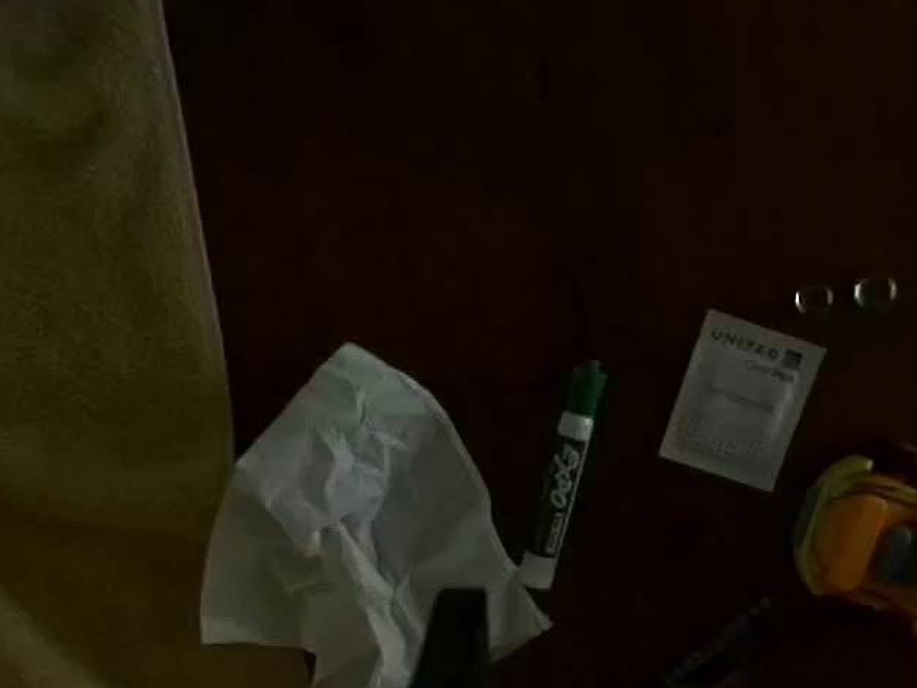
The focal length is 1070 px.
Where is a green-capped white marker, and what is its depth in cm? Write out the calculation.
Pixel: (589, 376)
Opposite edges: (532, 588), (594, 361)
Size in pixels = √((594 - 532)² + (588 - 361)²) = 235 px
Actual size ≈ 12.2 cm
Depth = focal length · actual size / size in pixels = 1070 · 12.2 / 235 = 55.5 cm
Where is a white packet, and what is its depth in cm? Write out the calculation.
Pixel: (751, 372)
Opposite edges: (715, 474), (766, 328)
Size in pixels = √((766 - 715)² + (474 - 328)²) = 155 px
Actual size ≈ 7.9 cm
Depth = focal length · actual size / size in pixels = 1070 · 7.9 / 155 = 54.5 cm
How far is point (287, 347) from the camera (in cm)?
54.6
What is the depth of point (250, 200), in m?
0.53
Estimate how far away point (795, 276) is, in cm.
54.2
